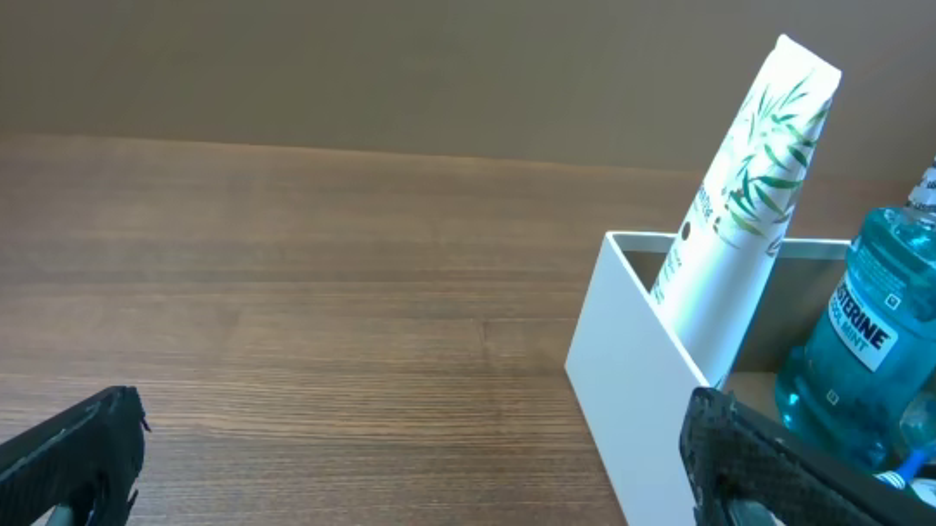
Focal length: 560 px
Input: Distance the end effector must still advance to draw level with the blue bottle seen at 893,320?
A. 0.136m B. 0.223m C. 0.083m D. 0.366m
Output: A.
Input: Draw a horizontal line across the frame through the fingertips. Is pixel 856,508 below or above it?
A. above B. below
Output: B.
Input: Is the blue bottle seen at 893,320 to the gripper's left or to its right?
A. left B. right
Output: B.
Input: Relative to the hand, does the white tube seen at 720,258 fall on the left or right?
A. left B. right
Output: B.
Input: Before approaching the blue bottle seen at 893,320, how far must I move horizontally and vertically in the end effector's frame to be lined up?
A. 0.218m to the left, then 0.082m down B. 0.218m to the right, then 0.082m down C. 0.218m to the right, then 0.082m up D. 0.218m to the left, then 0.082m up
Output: B.
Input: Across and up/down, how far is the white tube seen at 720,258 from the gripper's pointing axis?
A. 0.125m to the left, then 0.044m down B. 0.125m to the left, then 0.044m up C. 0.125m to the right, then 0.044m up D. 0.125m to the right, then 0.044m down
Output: D.
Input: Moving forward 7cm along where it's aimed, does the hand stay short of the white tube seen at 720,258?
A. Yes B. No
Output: A.
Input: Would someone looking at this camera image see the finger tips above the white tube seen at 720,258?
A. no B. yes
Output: A.
